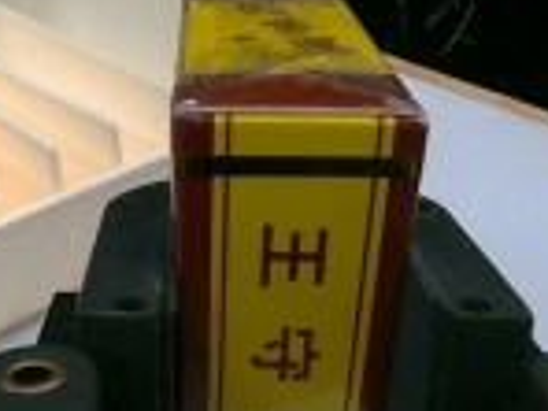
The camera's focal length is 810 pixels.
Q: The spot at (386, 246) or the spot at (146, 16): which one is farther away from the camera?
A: the spot at (146, 16)
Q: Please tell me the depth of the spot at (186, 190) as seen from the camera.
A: 0.079 m
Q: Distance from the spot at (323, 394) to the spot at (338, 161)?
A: 0.027 m
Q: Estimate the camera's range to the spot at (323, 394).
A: 0.089 m
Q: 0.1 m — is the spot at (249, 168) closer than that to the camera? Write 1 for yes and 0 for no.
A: 1
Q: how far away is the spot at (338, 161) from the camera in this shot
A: 0.078 m
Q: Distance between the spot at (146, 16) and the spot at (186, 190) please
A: 0.269 m
